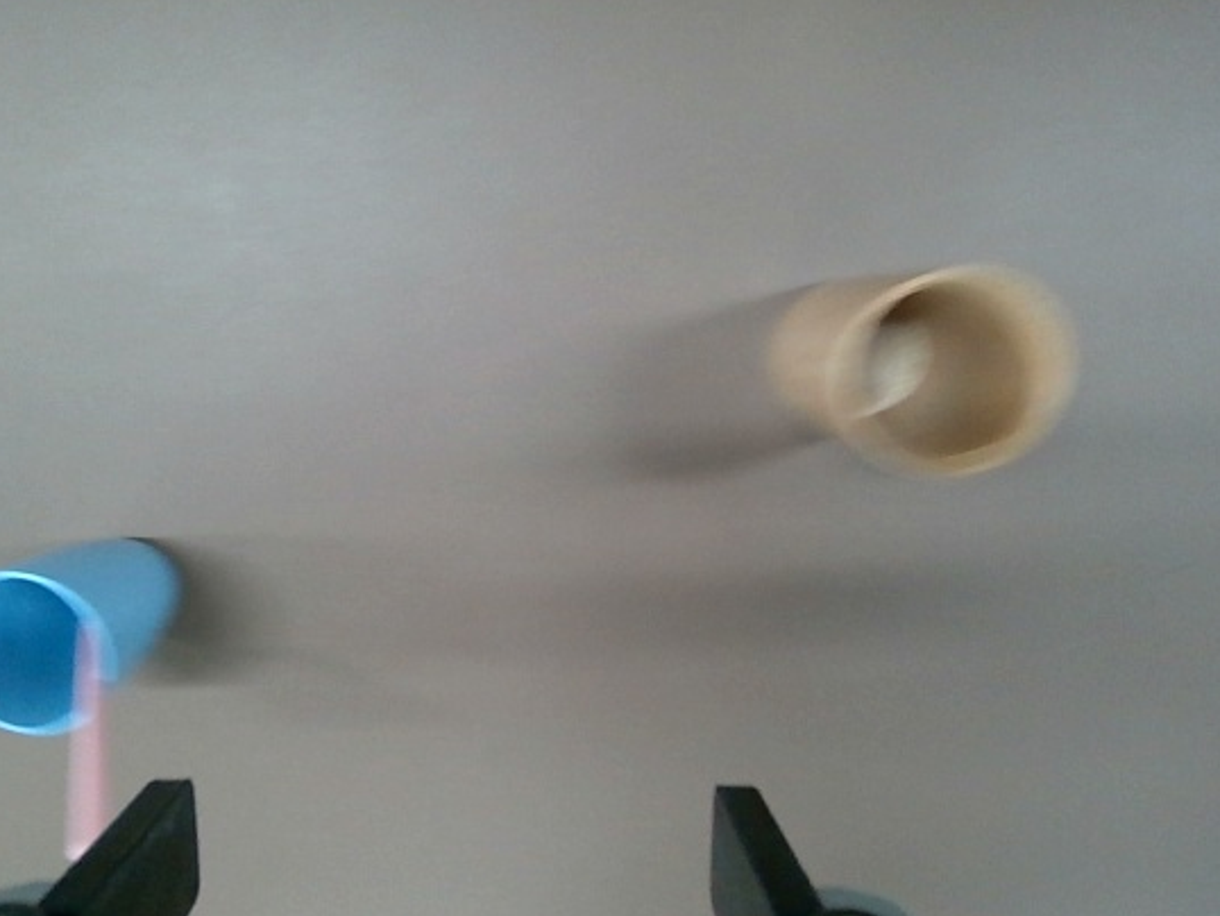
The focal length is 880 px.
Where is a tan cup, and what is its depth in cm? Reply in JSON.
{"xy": [937, 370], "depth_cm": 42.4}
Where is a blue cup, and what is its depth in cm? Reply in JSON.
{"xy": [5, 624], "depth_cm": 43.6}
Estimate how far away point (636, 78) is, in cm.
42.6
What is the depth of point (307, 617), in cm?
49.5
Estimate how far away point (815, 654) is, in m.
0.485
